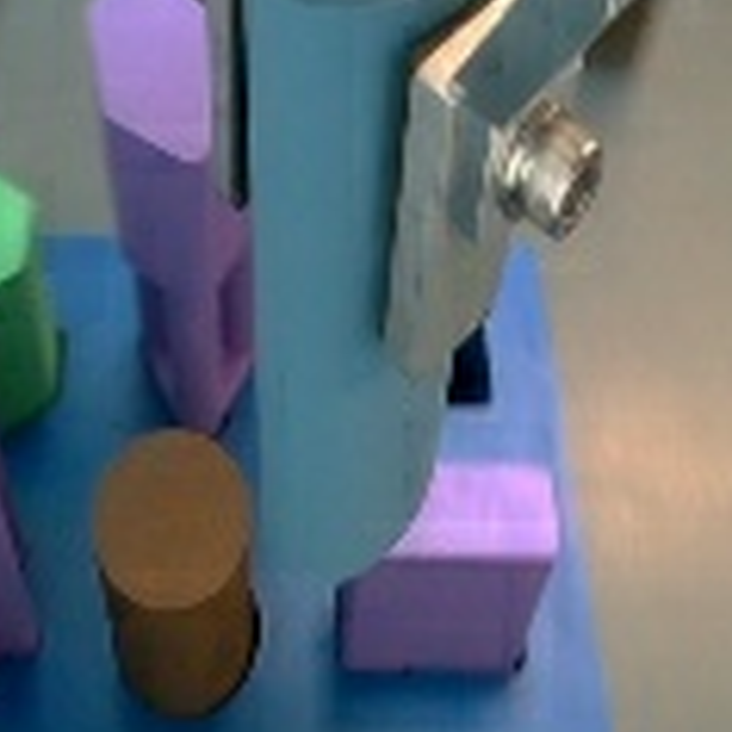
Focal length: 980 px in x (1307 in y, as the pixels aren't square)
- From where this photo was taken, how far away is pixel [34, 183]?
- Roughly 426 millimeters.
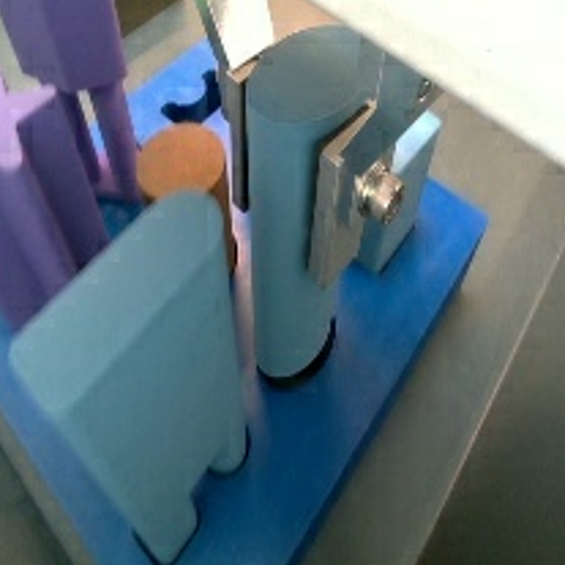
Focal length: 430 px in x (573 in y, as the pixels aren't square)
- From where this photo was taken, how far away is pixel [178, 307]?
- Roughly 97 millimeters.
